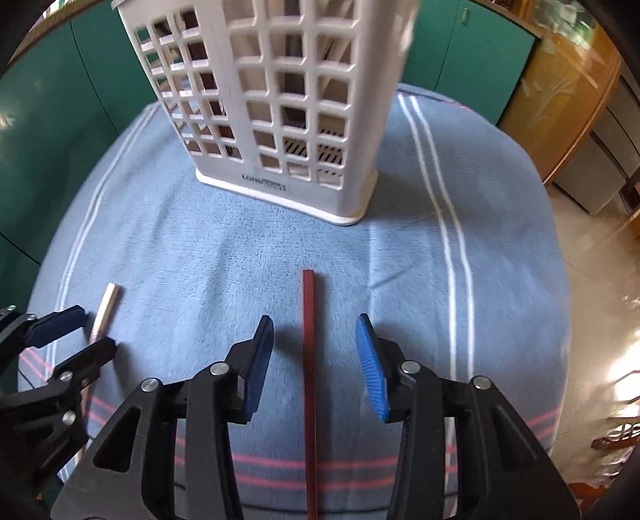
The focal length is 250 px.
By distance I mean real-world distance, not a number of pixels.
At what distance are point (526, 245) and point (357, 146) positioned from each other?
0.551 feet

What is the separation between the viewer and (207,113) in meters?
0.104

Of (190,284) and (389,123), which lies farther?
(389,123)

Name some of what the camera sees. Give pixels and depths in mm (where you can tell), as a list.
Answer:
- wooden cabinet [568, 92]
- dark red chopstick [309, 380]: 117 mm
- holder [280, 104]: 88 mm
- blue cloth [400, 248]: 148 mm

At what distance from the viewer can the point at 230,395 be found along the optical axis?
68 millimetres

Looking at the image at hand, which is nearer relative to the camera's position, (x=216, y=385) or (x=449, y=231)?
(x=216, y=385)

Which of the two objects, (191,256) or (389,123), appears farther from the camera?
(389,123)

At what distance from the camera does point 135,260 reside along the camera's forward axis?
142 millimetres

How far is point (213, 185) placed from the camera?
0.166m

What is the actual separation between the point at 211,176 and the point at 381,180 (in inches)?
4.98

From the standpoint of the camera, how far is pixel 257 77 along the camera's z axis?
0.258ft

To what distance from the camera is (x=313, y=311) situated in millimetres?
133

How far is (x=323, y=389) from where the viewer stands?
11.6 centimetres

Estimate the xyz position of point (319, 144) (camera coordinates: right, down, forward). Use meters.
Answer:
(0.001, -0.054, 0.106)

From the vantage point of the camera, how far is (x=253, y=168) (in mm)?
138

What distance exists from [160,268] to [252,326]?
0.251 ft

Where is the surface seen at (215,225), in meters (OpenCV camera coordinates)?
(-0.068, -0.023, 0.155)

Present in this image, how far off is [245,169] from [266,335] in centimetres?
9.9
